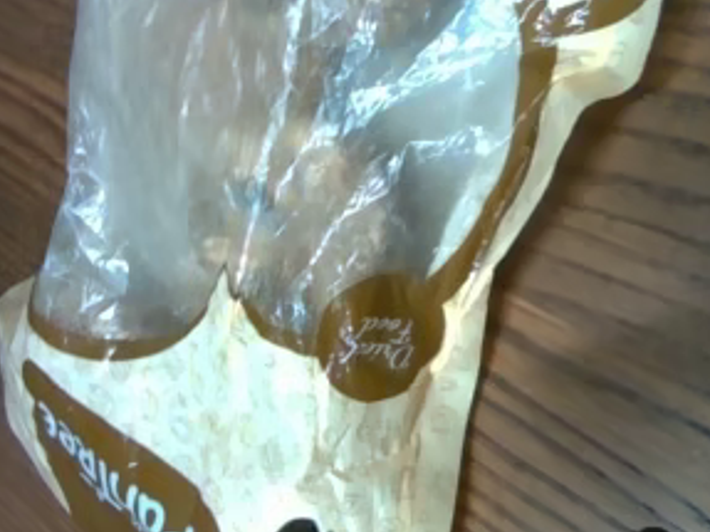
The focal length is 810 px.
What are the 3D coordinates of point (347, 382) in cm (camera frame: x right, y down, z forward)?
(-0.1, 2.0, 14.2)

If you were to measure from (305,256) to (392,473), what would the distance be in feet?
0.146

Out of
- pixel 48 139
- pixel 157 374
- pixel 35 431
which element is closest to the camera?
pixel 157 374

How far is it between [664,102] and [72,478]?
160mm

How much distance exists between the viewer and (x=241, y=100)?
0.145 metres

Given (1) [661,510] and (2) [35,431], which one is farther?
(2) [35,431]

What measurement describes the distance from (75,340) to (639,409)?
0.121 meters

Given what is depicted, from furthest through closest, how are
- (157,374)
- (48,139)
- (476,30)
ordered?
(48,139) → (157,374) → (476,30)

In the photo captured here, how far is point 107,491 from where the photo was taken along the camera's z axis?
0.620 ft

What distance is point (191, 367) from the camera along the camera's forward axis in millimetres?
167

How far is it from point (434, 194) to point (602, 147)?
0.030 m

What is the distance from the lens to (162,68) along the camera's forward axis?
15.5 cm

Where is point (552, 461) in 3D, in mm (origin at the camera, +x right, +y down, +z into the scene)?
(37, 37, 146)

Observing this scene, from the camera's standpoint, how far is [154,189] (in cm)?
16.5

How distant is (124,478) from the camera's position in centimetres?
18.2

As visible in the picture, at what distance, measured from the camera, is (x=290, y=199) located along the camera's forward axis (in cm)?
14.2

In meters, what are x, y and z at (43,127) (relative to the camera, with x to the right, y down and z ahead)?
(-0.085, -0.039, 0.242)

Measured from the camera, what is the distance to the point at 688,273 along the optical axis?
0.409 ft

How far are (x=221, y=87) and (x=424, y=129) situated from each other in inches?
1.54

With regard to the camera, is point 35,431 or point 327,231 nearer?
point 327,231

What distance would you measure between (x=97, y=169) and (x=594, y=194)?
10.3cm

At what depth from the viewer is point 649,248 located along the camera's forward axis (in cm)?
12.9

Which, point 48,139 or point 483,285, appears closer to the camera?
point 483,285
